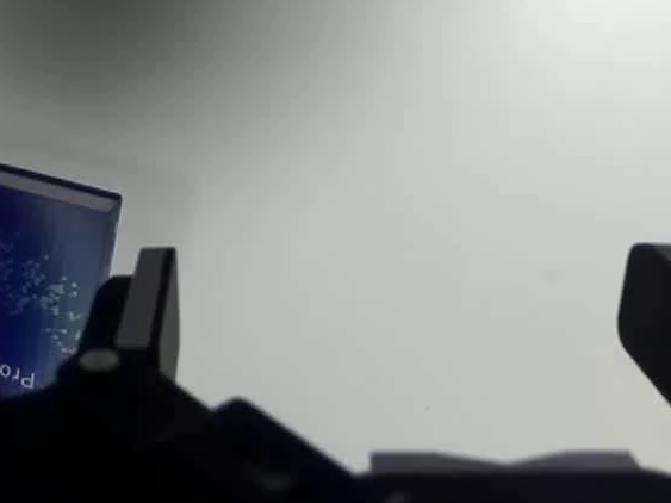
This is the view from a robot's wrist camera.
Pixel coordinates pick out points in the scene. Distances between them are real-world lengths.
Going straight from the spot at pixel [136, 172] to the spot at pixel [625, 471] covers 46.7 cm.
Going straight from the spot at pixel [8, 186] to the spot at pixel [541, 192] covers 33.3 cm.
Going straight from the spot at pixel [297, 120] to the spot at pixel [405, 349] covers 17.3 cm.
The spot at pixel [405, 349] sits 56.6 cm from the camera.
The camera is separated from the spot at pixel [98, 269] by 51.6 cm.
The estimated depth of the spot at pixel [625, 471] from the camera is 9.4 cm.
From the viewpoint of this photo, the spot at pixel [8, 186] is 49.5 cm away.
